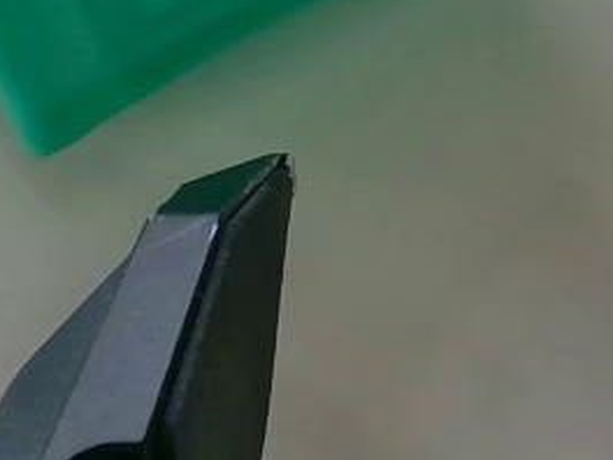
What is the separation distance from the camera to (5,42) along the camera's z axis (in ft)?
0.335

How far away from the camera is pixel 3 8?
101 millimetres

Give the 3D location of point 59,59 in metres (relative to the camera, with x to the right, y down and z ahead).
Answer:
(-0.027, -0.019, 0.104)

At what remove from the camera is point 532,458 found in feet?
0.344

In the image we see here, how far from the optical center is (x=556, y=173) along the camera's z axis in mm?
130

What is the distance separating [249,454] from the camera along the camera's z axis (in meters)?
0.082

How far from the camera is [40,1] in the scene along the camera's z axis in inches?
4.03

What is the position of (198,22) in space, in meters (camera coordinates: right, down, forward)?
(-0.013, -0.025, 0.110)

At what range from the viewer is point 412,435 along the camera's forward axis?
0.106m

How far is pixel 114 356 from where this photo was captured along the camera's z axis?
0.229 ft

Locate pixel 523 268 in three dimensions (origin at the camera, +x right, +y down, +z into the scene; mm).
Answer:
(29, 5, 119)

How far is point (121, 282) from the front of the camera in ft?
0.249
